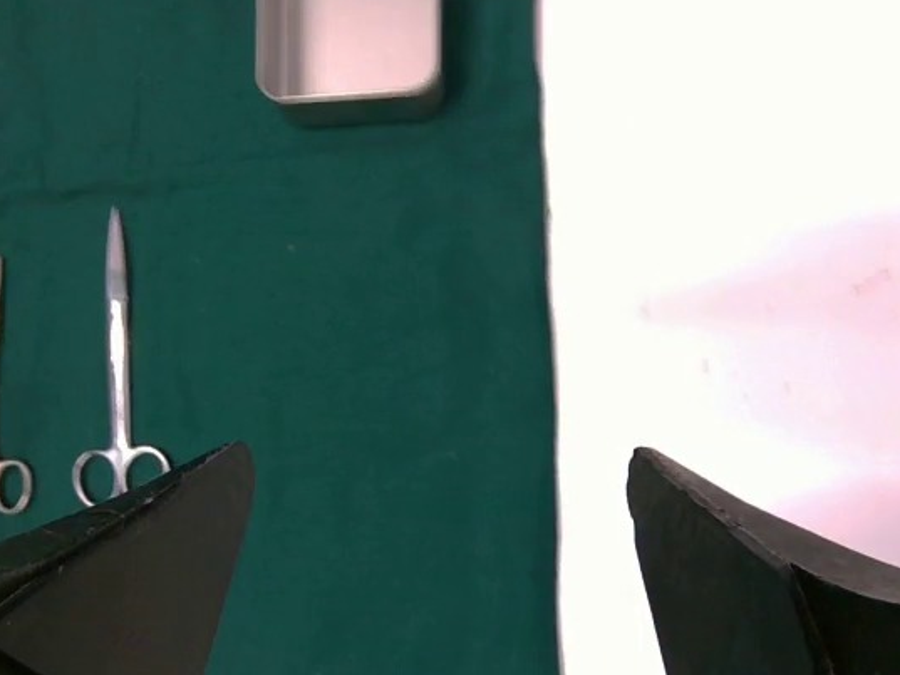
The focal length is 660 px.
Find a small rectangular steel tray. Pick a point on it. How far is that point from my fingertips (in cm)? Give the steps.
Where the fingertips would meet: at (435, 461), depth ~ 14.9 cm
Small rectangular steel tray: at (347, 49), depth ~ 34.0 cm
Ahead = object depth - fingertip depth = 34.0 - 14.9 = 19.1 cm
Right of the fingertips ~ -5.3 cm
Down from the fingertips ~ -19.0 cm
Distance = sqrt(ahead**2 + right**2 + down**2) = sqrt(19.1**2 + (-5.3)**2 + (-19.0)**2) = 27.5 cm
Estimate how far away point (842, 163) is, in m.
0.30
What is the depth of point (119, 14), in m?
0.36
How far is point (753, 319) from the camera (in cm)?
30.4
